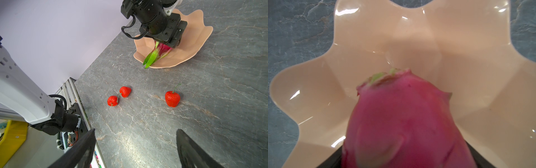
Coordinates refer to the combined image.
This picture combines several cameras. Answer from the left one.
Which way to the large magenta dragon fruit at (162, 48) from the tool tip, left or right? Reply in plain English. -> Compared with the jaws, the large magenta dragon fruit at (162, 48) is off to the right.
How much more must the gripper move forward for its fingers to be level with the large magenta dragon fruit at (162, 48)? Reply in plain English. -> Measured along the approach axis, the fingertips are short of the large magenta dragon fruit at (162, 48) by 0.27 m.
